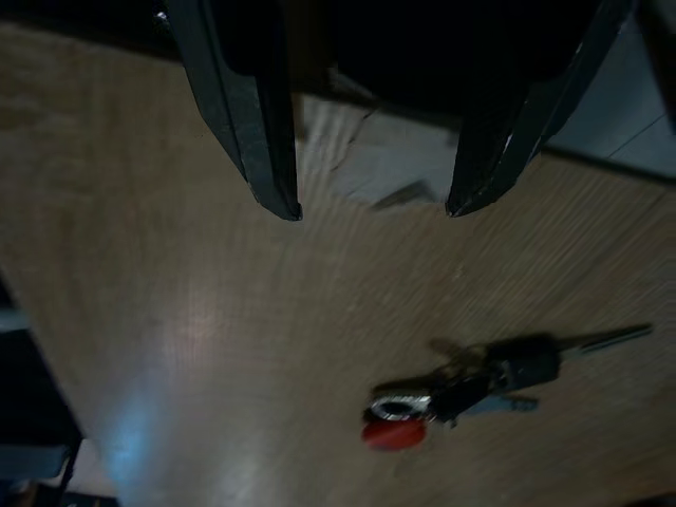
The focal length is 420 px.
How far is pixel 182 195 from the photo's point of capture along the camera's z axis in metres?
0.13

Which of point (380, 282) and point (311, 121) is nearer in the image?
point (311, 121)

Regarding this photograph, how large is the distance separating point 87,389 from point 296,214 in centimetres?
21.4

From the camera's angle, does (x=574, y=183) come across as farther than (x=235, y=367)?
No

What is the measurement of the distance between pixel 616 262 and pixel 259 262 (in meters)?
0.13

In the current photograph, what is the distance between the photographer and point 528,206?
0.14m

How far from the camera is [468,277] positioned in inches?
6.40

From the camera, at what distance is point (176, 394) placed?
0.25 meters

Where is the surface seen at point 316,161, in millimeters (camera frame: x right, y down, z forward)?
(-7, -29, 123)

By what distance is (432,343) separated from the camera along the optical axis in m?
0.20

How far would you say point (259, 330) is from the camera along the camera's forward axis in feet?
0.64

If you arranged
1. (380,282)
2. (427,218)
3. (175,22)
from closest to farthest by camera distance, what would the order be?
(175,22), (427,218), (380,282)

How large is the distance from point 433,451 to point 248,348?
19.5 cm

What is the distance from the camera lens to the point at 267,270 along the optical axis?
0.16 m

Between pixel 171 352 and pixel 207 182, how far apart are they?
117mm

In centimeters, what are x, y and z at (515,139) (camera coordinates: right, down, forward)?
(3.2, -2.2, 7.6)

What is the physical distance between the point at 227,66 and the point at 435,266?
0.11 metres

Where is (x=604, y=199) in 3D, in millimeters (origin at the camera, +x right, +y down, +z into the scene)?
(85, -20, 132)

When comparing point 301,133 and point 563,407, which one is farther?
point 563,407

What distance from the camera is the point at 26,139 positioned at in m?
0.12

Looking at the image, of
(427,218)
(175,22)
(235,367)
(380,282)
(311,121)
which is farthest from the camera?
(235,367)

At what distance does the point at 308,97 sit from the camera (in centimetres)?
10.7

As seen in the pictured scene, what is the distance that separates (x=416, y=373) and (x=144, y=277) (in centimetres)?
14.2
